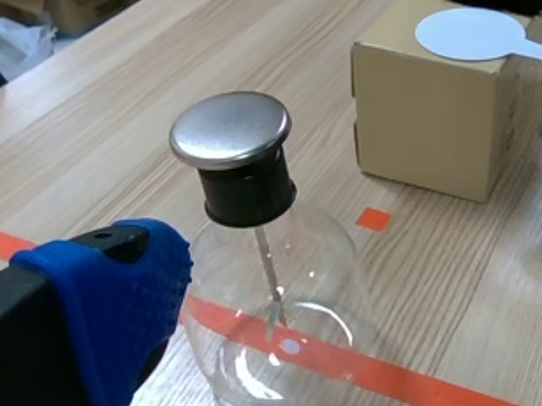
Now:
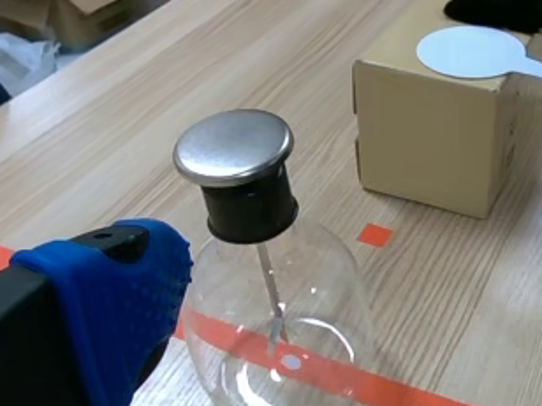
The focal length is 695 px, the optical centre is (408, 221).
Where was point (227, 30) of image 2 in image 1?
[225, 13]
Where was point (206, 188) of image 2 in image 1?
[203, 171]
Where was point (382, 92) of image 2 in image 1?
[381, 74]
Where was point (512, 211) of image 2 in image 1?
[512, 195]
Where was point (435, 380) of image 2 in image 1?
[434, 364]
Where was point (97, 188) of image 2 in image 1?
[94, 173]
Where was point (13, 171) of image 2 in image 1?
[9, 156]
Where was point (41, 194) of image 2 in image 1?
[38, 178]
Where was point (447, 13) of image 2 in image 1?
out of view
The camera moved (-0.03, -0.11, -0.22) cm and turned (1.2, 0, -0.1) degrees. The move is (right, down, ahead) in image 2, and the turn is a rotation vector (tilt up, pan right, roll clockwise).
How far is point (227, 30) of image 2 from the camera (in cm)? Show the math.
Same point in image 1: (225, 13)
Lens distortion: small
Corrected for the turn = (225, 13) rotated by (-1.2, 0, 0.1) degrees = (226, 28)
Disparity in y = 28 - 30 = -2 px, too small to triangulate
Depth by eye ≈ 72.2 cm
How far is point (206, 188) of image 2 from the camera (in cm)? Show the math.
Same point in image 1: (203, 171)
Lens distortion: small
Corrected for the turn = (203, 171) rotated by (-1.2, 0, 0.1) degrees = (203, 185)
Disparity in x = 203 - 206 = -3 px, too small to triangulate
Depth by eye ≈ 28.2 cm
